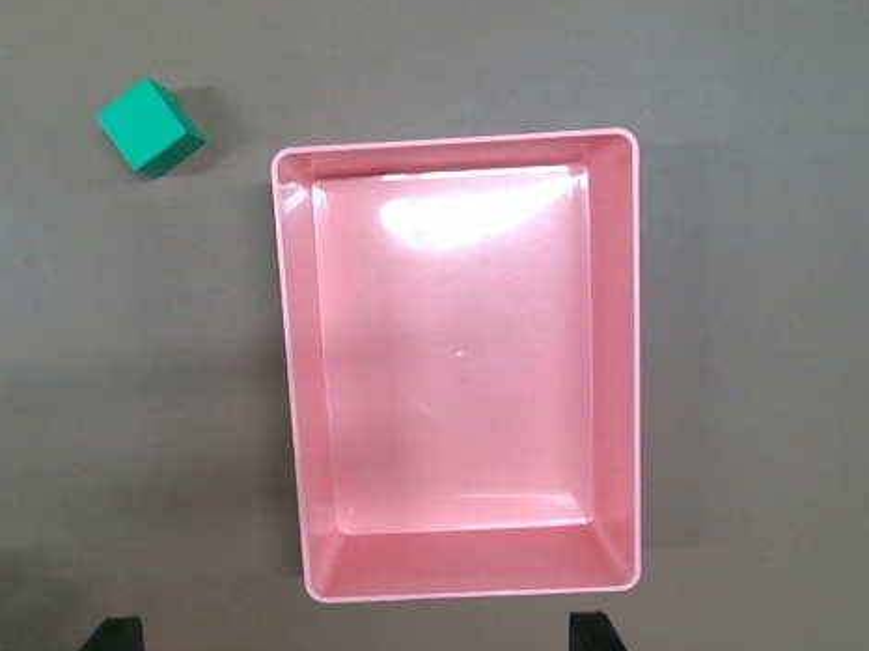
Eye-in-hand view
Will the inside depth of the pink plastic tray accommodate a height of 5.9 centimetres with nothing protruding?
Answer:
Yes.
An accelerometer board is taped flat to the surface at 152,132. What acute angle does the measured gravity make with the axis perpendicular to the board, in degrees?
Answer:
2 degrees.
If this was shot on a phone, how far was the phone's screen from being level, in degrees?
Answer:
7 degrees.
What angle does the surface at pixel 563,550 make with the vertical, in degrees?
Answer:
4 degrees.
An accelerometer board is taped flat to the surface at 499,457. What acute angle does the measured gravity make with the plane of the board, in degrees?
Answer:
89 degrees.
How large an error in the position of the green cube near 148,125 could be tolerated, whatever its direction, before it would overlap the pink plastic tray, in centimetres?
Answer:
7.5 centimetres.
